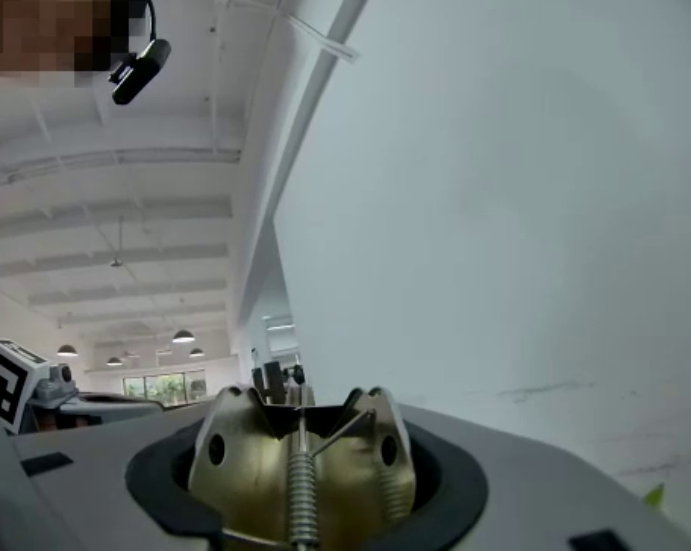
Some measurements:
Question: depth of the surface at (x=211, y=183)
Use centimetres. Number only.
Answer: 262

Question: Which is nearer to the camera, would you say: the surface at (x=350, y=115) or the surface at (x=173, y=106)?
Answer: surface at (x=350, y=115)

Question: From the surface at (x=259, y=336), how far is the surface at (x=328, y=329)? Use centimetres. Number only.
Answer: 368

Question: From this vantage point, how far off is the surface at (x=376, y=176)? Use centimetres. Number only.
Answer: 59

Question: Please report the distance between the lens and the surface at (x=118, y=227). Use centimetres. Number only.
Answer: 238

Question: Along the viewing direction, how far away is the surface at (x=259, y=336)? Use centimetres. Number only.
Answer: 405

